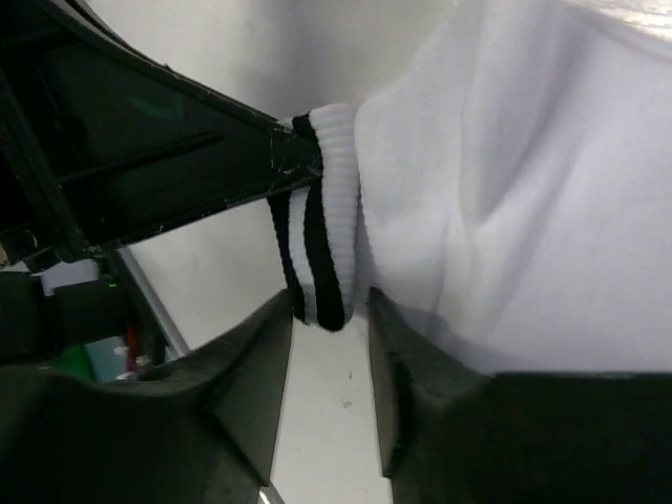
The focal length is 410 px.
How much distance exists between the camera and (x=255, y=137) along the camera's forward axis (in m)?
0.137

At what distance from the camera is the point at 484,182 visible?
0.110 meters

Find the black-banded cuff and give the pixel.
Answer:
[319,261]

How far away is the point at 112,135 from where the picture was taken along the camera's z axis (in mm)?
127

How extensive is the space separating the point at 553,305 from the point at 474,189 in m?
0.037

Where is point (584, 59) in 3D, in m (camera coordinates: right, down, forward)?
(0.054, -0.043, 0.091)

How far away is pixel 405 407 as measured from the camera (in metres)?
0.067

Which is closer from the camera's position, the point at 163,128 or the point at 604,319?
the point at 604,319

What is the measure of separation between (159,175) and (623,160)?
128mm

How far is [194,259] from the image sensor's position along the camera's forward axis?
293 millimetres

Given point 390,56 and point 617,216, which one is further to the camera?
point 390,56

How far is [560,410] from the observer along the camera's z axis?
32mm

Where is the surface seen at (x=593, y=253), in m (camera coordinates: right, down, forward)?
(0.059, 0.001, 0.096)

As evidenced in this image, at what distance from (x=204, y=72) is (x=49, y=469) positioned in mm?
239

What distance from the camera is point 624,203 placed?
0.090m

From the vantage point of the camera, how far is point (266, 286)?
21.9 cm

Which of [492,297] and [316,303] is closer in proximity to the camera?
[492,297]

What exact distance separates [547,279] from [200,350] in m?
0.087
